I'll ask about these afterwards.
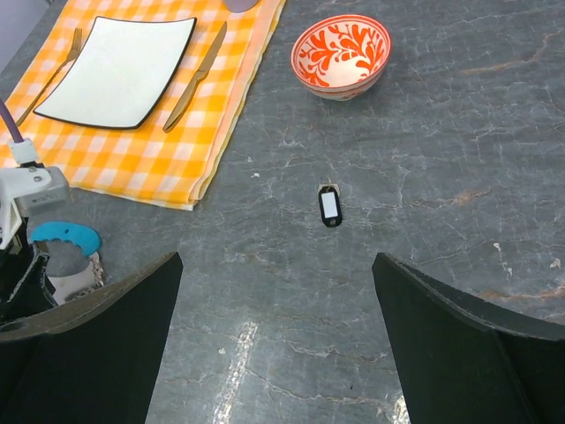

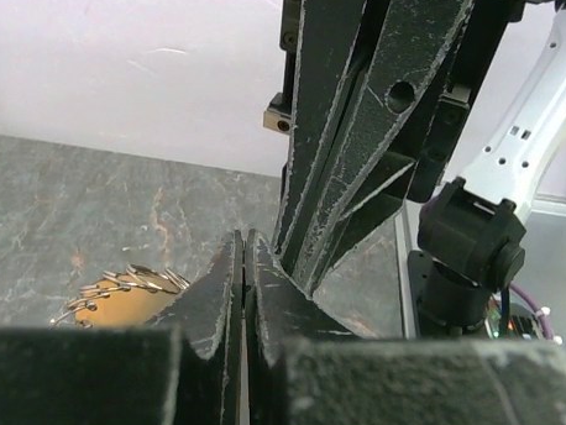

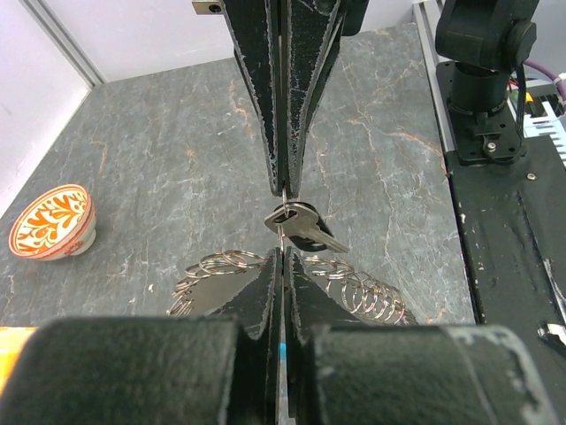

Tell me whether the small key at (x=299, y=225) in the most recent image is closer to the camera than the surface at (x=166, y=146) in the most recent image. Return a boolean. true
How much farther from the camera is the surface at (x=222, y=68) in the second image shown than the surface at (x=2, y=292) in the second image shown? 9.1 inches
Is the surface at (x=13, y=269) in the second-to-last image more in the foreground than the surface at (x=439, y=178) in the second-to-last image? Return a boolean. false
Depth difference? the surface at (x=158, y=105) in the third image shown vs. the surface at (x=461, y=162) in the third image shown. 10.4 inches
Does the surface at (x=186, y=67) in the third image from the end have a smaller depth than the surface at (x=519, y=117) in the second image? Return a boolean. false
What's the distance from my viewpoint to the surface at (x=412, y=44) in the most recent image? 22.5 inches
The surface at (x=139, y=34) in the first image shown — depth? 22.4 inches
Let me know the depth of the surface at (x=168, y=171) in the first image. 17.8 inches
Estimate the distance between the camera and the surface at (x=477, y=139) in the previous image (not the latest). 29.5 inches
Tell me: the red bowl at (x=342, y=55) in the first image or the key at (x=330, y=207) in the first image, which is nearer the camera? the key
